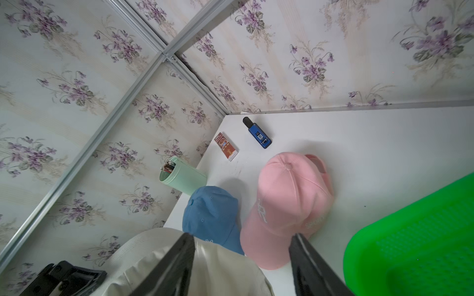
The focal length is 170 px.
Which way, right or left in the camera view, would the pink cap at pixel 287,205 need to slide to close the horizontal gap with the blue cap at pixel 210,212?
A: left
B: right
A
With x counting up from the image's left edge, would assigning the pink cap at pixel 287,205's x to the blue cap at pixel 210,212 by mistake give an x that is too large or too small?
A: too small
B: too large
B
